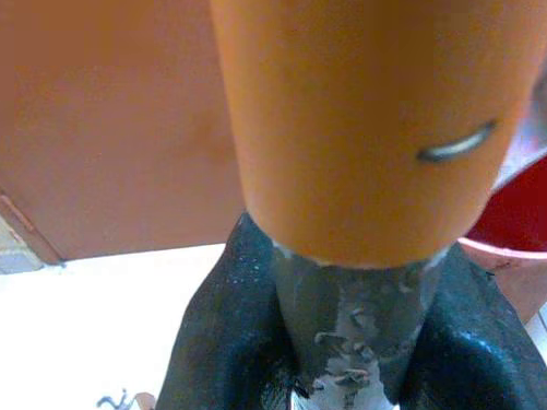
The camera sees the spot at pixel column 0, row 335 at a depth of 93.8cm.
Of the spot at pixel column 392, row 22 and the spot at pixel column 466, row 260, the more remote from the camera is the spot at pixel column 466, row 260.
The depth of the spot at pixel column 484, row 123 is 4.8cm.
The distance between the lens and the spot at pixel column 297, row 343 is 6.5cm.
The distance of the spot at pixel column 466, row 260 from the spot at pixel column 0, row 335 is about 107.7cm.
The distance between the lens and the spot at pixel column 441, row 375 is 6.1cm.
